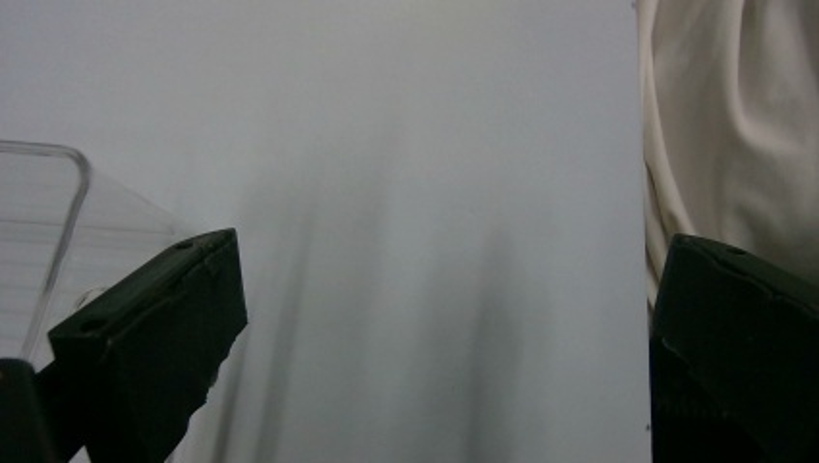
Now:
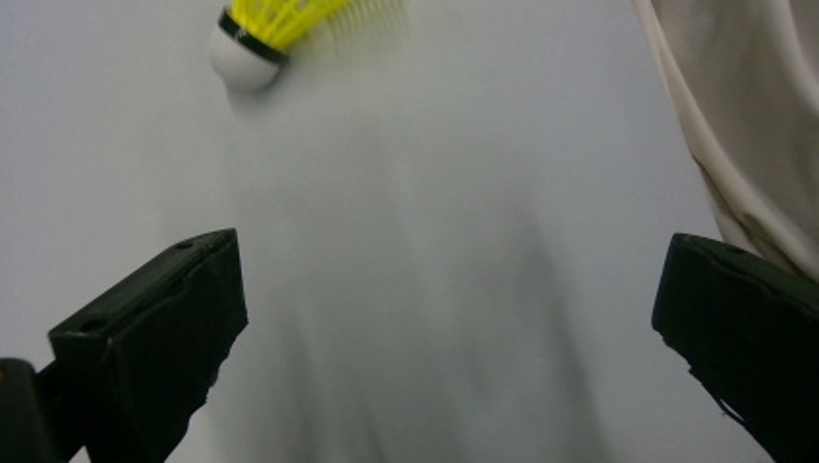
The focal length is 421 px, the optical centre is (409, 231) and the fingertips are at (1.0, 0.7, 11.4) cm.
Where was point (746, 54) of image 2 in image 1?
[703, 91]
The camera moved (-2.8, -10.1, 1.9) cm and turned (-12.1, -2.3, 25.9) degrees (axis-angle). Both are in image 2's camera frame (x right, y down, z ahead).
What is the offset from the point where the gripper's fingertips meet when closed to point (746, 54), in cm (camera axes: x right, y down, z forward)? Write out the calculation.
Match in image 1: (703, 91)
Lens distortion: small
Without the rotation = (703, 91) rotated by (12.1, 2.3, -25.9) degrees = (643, -165)
Disparity in y = -165 - 54 = -219 px
Pixels from centre = -165 - 231 = -396 px
Depth = (focal length · move down - pixels from centre · move ahead) / disparity = (421 · (-10.1) - (-396) · 1.9) / (-219) = (-4252.1 - (-752.4)) / (-219) = -3499.7 / (-219) = 16.0 cm
Right of the camera ≈ 13.0 cm
Down from the camera ≈ -6.8 cm
Offset = (right, down, depth) - fingertips = (13.0, -6.8, 16.0) - (1.0, 0.7, 11.4) = (12.0, -7.5, 4.6) cm
Between the fingers? no
